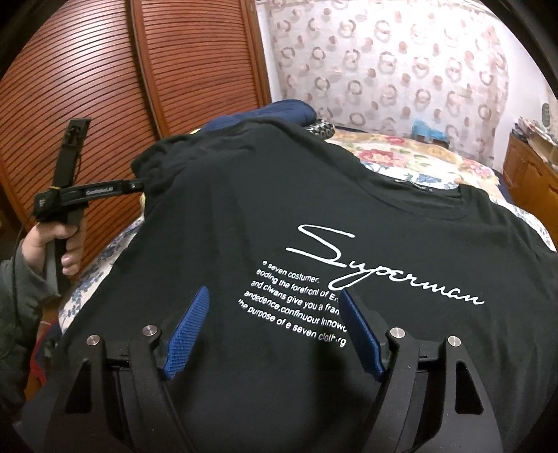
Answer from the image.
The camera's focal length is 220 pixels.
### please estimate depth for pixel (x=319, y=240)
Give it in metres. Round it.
0.20 m

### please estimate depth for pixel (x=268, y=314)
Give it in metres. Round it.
0.15 m

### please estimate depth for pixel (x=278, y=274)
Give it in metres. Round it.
0.18 m

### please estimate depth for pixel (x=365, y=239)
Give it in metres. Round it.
0.19 m

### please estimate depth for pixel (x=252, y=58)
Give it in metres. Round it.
0.95 m

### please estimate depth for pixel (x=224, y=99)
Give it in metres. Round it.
0.93 m

